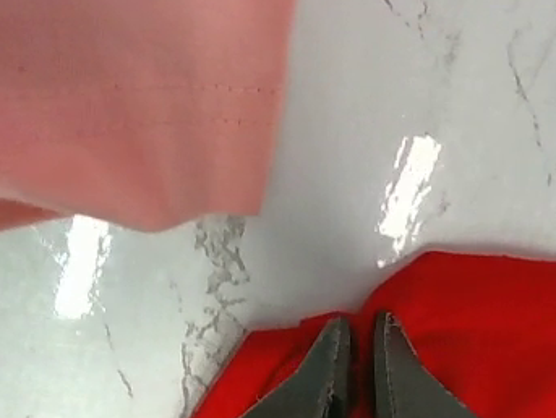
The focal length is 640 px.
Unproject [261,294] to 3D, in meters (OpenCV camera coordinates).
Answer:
(-0.003, 0.020, 0.150)

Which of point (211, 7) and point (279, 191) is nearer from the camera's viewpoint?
point (211, 7)

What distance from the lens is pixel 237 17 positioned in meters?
0.119

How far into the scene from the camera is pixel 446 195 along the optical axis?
0.142 m

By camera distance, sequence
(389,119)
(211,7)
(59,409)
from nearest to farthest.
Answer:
(211,7)
(389,119)
(59,409)

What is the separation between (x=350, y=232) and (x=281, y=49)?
0.142ft

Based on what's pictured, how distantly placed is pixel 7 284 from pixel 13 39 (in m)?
0.067

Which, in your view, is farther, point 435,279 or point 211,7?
point 435,279

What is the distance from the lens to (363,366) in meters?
0.144

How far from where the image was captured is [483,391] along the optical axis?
158 millimetres

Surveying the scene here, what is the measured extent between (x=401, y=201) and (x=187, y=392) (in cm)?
7.1

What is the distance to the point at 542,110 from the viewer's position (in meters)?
0.135

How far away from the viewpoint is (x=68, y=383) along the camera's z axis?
6.16 inches

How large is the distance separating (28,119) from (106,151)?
1.3 centimetres

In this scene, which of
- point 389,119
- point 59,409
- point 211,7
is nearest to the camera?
point 211,7

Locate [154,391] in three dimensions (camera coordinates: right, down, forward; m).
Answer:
(-0.030, 0.045, 0.158)

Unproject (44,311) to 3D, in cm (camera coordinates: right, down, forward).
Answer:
(-5.2, 2.3, 14.9)

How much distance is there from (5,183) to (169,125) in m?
0.032

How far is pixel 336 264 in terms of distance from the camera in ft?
0.484

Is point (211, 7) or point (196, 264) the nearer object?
point (211, 7)

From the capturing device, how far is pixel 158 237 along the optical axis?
143mm

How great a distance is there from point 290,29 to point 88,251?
0.064 meters

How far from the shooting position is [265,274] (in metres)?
0.148
